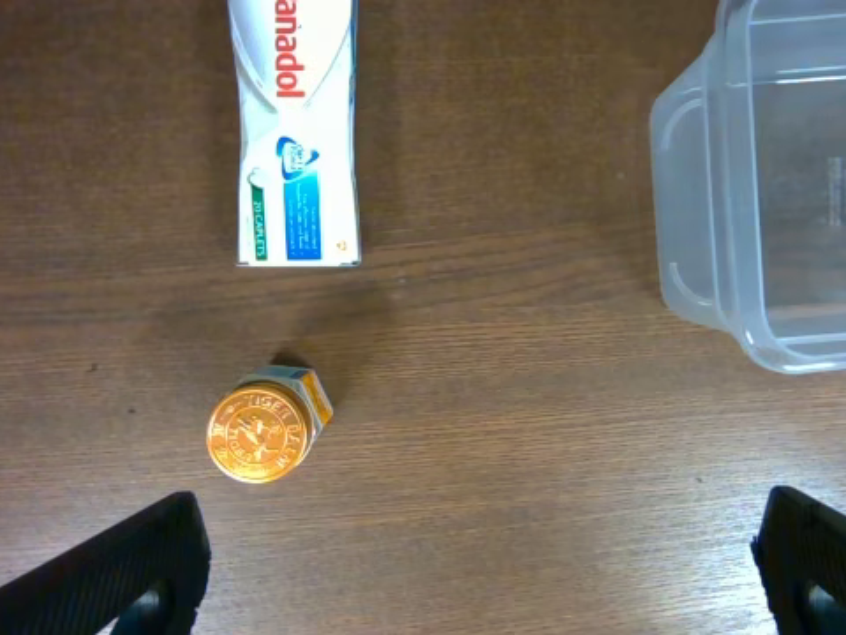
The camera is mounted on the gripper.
The distance between the camera and the small gold-lidded jar comes out to 220 mm.
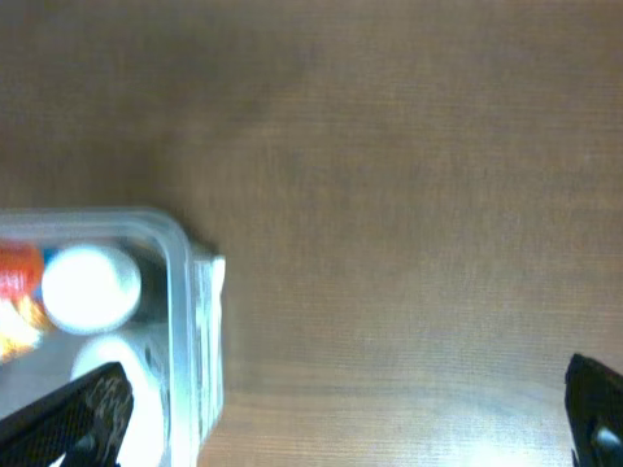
The distance between the camera and the white cap at pixel (91, 283) comes out to 156 mm.
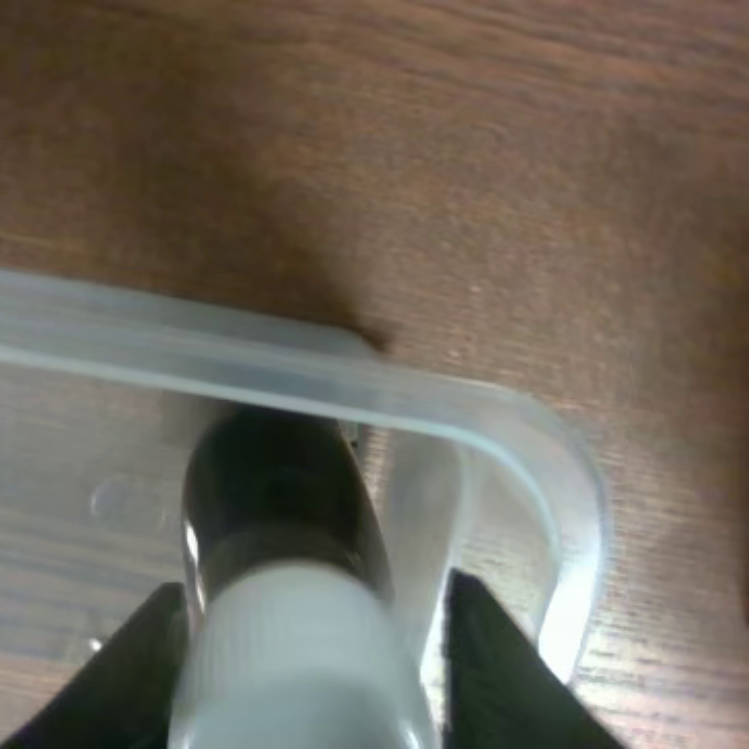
The distance between the camera and the white cap comes out to 72 mm.
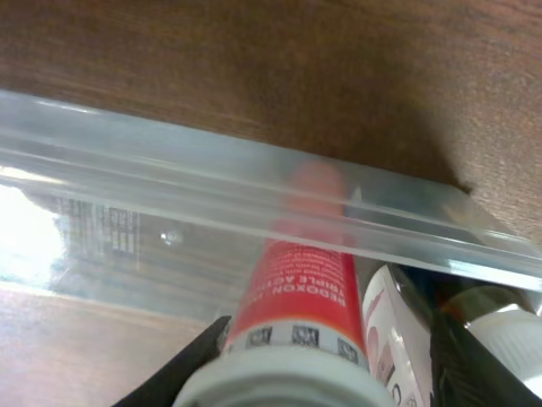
The distance between the camera and the white cap at pixel (541, 357) comes out to 78 mm.
